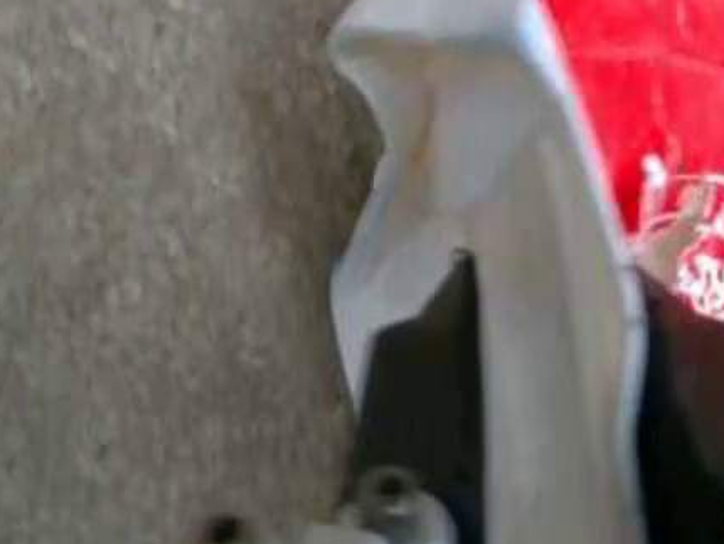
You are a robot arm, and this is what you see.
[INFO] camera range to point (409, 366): 11 centimetres.
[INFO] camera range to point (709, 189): 15 centimetres.
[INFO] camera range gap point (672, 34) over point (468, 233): 3 centimetres.
